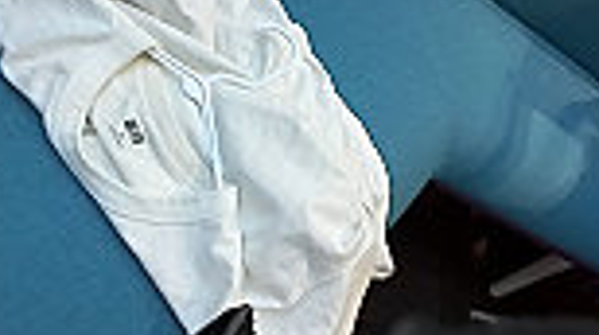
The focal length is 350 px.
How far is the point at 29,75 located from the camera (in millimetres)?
261

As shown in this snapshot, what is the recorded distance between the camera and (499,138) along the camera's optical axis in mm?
528

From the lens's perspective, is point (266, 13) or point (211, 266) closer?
point (211, 266)

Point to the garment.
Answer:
(266, 177)

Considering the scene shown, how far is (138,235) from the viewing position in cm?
22.8

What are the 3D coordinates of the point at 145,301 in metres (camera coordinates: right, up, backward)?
(-0.099, -0.087, -0.221)

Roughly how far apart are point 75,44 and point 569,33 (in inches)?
40.31

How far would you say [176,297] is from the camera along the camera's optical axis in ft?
0.730

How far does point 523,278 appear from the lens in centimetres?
86.0

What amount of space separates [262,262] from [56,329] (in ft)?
0.415

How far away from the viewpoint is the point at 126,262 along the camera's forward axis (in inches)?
8.87

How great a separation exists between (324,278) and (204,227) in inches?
3.65

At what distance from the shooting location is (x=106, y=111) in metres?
0.262

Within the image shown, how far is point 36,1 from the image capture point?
290 millimetres

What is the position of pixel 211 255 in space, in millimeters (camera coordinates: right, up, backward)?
(-58, -59, -231)

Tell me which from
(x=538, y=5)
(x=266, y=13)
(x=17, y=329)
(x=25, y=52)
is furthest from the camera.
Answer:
(x=538, y=5)

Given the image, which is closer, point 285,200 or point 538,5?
point 285,200

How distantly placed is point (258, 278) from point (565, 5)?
0.957 m
